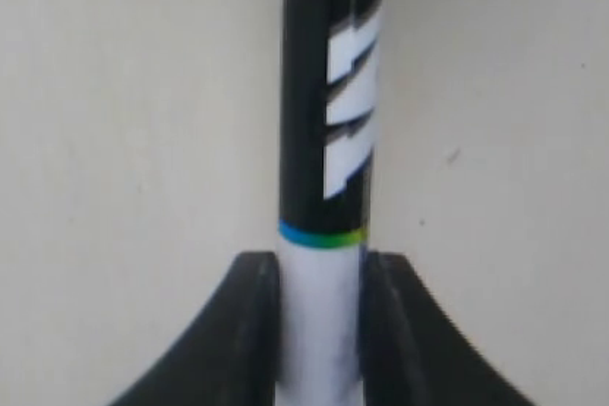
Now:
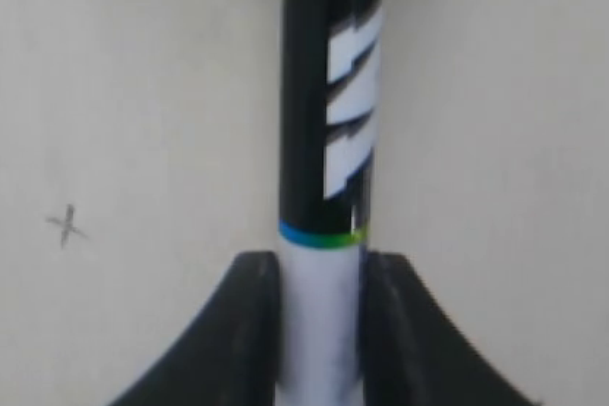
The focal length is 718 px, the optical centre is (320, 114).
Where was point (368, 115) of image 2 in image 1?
moved
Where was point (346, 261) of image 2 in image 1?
moved
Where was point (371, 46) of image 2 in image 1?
moved
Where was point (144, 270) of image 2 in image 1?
out of view
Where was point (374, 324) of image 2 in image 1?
on the gripper
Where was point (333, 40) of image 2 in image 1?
moved
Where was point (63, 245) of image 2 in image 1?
out of view
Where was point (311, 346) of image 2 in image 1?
moved
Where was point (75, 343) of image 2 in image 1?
out of view
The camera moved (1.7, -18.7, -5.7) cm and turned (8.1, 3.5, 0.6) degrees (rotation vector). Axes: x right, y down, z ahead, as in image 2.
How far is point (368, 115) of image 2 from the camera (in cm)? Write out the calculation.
Match in image 1: it moved, so can't triangulate
Depth: about 10.5 cm
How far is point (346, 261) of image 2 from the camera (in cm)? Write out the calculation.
Match in image 1: it moved, so can't triangulate
Depth: about 10.8 cm
